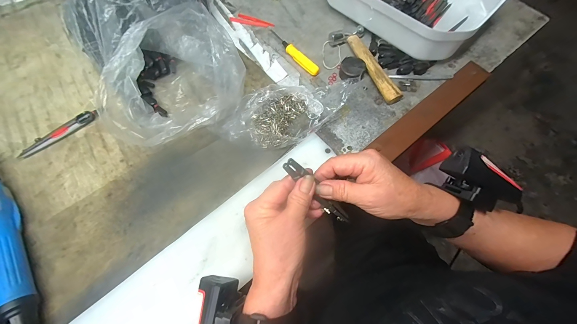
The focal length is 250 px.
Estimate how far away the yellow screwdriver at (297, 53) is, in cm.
42.0
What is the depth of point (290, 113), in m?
0.35
